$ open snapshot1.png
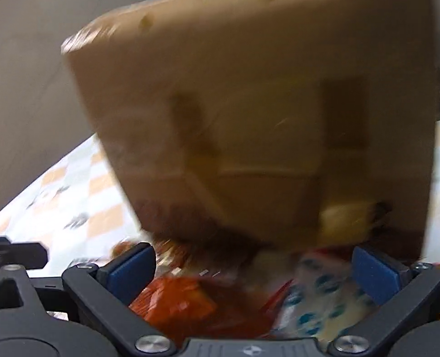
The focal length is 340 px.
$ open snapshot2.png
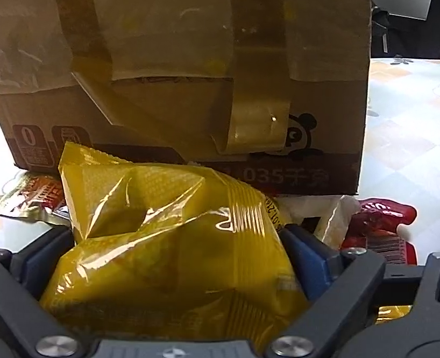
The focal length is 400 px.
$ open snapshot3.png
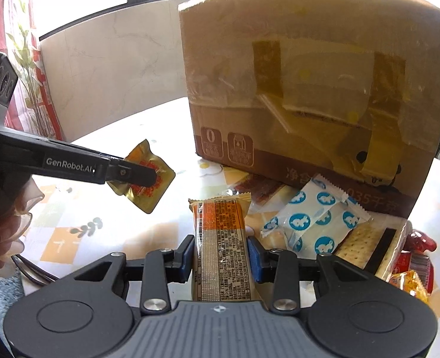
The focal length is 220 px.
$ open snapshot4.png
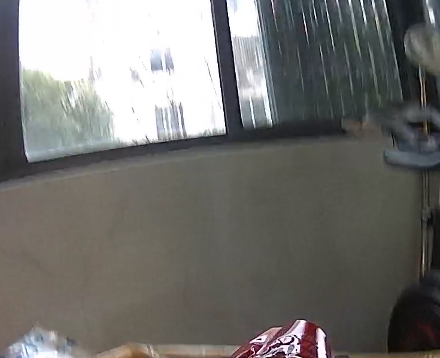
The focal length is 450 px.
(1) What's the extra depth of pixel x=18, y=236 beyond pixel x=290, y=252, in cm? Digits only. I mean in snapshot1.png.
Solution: 15.6
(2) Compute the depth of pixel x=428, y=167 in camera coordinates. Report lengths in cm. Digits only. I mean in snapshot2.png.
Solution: 27.5
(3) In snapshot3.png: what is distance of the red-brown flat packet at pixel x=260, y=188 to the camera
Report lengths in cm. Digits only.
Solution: 24.3
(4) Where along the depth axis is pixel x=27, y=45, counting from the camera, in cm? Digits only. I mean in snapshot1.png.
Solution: 98.6
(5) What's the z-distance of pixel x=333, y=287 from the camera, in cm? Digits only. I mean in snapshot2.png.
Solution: 8.0
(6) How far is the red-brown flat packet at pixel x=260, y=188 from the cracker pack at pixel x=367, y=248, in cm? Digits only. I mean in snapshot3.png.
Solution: 13.5
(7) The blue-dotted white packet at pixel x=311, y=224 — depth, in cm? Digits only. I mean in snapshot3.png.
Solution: 15.3
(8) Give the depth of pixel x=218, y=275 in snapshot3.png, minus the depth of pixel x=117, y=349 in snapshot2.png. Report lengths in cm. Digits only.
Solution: 4.4
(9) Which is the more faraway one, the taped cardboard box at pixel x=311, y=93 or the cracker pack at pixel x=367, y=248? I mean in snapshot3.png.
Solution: taped cardboard box
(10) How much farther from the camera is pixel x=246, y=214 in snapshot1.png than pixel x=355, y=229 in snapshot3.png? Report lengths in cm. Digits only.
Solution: 12.8
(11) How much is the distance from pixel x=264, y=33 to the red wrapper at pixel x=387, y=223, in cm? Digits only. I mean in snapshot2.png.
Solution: 13.2
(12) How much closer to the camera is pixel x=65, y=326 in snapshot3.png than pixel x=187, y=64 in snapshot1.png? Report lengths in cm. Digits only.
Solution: 17.4
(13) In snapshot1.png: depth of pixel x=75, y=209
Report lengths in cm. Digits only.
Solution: 45.9
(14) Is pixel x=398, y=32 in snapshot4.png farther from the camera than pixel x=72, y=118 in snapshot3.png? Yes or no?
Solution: Yes.
